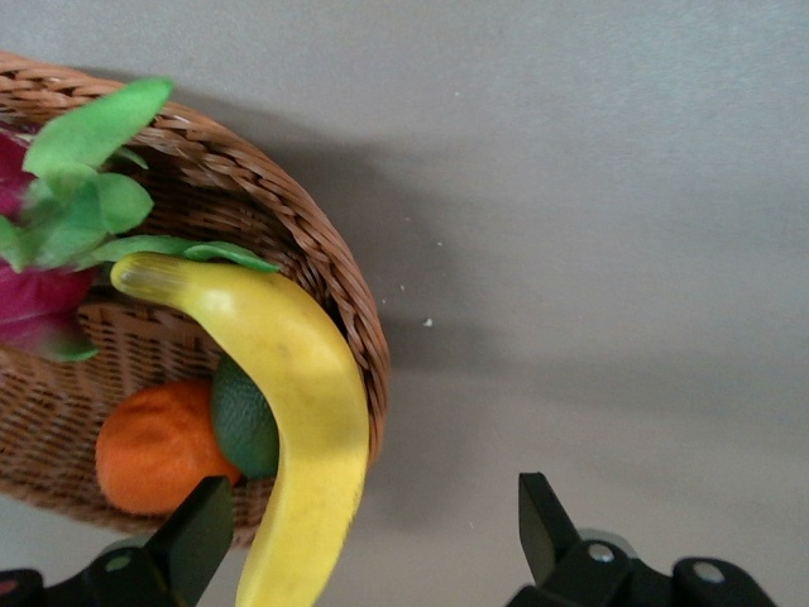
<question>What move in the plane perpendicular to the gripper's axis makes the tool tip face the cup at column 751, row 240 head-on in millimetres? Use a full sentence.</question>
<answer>I can't spot any cup.</answer>
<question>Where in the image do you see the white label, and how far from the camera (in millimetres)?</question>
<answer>I'd need a view that shows the white label, and this one doesn't.</answer>
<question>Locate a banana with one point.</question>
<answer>column 298, row 405</answer>
